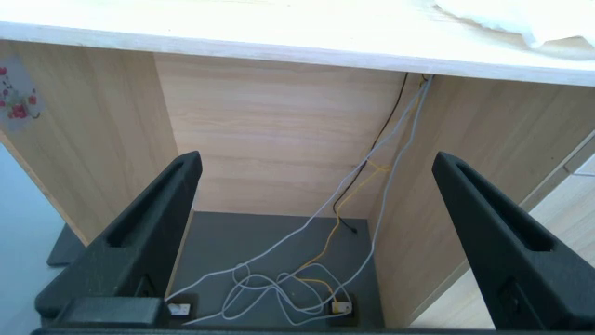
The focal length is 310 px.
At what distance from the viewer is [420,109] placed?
930mm

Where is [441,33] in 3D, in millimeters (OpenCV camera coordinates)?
(166, -162, 369)

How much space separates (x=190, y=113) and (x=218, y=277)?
0.604m

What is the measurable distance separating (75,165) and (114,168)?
0.421 ft

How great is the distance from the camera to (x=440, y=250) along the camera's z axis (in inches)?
31.39

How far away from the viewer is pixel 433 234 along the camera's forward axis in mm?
833

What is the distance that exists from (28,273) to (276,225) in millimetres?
893

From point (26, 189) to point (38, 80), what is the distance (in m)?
1.154

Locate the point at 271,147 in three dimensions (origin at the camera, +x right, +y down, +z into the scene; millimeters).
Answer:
(-90, -86, 1096)

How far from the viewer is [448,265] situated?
0.760 metres

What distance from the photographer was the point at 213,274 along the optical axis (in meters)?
1.177

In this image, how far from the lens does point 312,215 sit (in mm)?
1358

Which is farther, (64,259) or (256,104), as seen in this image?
(64,259)

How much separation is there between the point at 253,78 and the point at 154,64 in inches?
10.82

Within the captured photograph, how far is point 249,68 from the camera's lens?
894 mm

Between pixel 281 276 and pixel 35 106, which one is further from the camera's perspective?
pixel 281 276

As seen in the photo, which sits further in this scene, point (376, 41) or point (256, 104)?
point (256, 104)

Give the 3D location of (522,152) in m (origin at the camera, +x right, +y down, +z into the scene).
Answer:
(0.391, -0.036, 0.555)

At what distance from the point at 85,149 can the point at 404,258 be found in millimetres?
889

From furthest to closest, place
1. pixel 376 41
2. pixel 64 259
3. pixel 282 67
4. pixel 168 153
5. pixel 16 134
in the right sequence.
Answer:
pixel 64 259
pixel 168 153
pixel 282 67
pixel 16 134
pixel 376 41

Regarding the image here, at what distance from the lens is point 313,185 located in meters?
1.231

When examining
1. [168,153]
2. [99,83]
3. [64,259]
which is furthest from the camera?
[64,259]

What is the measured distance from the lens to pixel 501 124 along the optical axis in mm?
612
